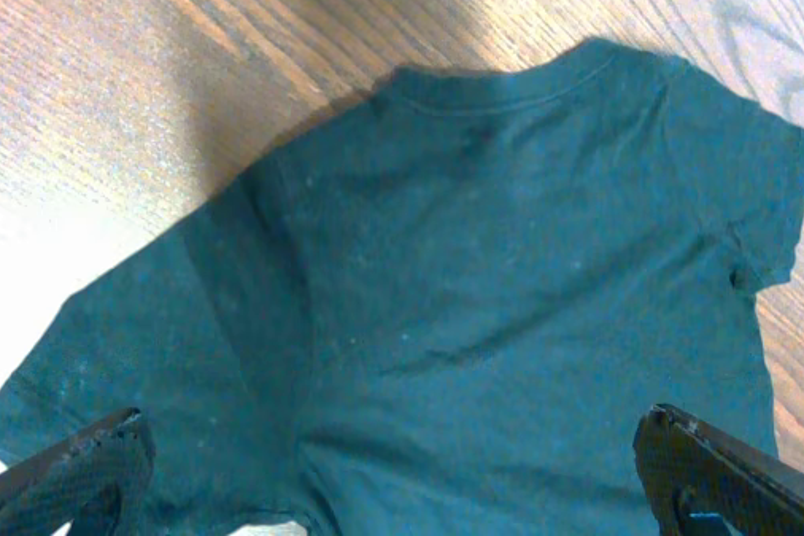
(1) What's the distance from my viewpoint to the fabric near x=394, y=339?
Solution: approximately 29.3 cm
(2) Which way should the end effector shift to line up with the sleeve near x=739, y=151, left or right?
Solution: right
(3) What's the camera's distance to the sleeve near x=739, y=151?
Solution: approximately 40.6 cm
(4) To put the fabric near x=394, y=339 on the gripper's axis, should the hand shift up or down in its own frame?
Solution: down
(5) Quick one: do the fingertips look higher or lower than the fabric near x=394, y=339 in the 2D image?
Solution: lower
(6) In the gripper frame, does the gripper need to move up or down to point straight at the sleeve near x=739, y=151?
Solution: down
